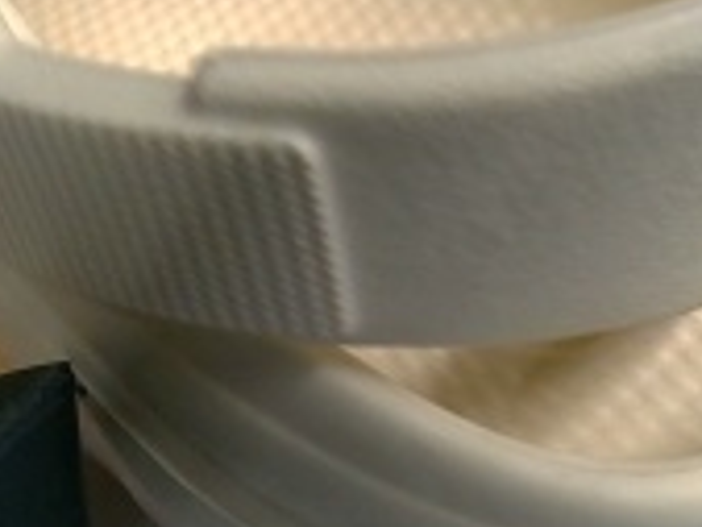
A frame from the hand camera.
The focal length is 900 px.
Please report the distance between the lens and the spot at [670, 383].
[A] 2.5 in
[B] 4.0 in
[B]
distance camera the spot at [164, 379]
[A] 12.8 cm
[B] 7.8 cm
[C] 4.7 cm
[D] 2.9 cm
[B]
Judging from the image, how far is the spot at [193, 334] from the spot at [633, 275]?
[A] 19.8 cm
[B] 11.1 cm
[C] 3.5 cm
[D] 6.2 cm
[C]
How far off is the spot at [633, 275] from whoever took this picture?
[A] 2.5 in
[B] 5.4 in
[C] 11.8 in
[A]
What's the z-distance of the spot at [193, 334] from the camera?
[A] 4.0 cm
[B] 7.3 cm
[B]
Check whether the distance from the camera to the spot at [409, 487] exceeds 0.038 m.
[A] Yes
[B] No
[A]
